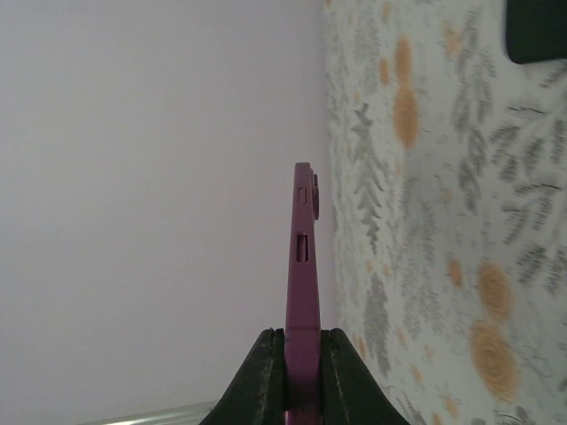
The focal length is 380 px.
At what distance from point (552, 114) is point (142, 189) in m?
0.50

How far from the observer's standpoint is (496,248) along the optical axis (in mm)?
192

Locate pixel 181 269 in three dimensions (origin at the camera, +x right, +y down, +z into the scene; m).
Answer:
(-0.156, 0.087, 0.589)

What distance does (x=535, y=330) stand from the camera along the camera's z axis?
0.561ft

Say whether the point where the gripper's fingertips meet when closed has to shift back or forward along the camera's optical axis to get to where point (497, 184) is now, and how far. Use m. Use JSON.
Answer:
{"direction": "forward", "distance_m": 0.090}

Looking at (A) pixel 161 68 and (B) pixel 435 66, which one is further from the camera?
(A) pixel 161 68

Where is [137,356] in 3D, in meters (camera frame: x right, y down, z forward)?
(-0.236, 0.233, 0.625)

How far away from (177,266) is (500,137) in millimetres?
500

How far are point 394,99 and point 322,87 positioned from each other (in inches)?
9.90

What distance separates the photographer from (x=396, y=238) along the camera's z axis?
0.33 metres

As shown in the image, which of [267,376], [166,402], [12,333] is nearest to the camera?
[267,376]

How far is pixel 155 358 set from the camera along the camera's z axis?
630 millimetres

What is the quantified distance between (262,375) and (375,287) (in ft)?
1.19

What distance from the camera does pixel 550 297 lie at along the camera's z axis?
15.9cm

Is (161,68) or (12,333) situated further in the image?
(12,333)

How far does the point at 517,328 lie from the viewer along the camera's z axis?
183mm

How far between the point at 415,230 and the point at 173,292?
0.43 metres

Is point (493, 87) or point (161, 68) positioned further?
point (161, 68)

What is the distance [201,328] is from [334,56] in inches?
17.89

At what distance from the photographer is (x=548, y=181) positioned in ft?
0.50

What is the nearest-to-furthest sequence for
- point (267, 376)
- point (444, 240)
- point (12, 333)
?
point (267, 376), point (444, 240), point (12, 333)

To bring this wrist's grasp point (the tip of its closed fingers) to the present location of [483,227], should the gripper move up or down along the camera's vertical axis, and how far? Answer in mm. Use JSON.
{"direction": "up", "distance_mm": 26}

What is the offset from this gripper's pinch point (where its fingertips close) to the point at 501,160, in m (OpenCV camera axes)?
(0.100, -0.059, 0.085)

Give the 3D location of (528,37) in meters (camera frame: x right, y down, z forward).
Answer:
(0.094, -0.067, 0.142)

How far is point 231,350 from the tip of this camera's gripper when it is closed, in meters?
0.59

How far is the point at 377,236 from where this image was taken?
15.01 inches

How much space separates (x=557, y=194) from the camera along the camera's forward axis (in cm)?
14.9
